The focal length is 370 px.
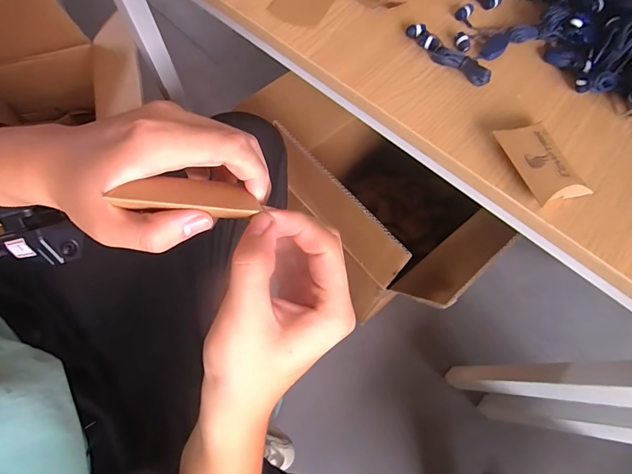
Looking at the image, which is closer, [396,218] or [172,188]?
[172,188]

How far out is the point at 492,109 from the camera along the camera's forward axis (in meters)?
0.342

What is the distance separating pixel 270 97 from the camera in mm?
730

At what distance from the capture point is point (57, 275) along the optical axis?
0.413 metres

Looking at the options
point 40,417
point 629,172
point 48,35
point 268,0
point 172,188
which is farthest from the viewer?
point 48,35

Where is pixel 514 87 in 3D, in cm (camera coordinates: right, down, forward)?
(18.6, -14.0, 35.2)

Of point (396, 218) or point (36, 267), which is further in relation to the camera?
point (396, 218)

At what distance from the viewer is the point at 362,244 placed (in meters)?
0.575

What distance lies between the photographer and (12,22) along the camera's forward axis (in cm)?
71.6

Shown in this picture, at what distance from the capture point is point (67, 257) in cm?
27.3

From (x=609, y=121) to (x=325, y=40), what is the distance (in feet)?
0.904

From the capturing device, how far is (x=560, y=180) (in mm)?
298

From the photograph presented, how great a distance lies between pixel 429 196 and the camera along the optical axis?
1019 mm

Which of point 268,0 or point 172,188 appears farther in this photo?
point 268,0

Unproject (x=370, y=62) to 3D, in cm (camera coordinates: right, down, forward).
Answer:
(5.2, -16.8, 36.0)

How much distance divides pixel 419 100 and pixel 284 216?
21.8 cm

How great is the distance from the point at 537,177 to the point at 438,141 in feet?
0.275

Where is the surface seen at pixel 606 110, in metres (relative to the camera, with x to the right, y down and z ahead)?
(0.268, -0.117, 0.346)

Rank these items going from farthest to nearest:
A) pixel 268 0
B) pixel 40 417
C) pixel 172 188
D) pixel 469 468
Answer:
pixel 469 468
pixel 268 0
pixel 40 417
pixel 172 188

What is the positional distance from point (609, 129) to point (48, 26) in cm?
94.6

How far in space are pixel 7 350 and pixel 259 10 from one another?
0.385 meters

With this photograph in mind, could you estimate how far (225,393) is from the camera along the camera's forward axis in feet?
0.658

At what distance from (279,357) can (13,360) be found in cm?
25.5
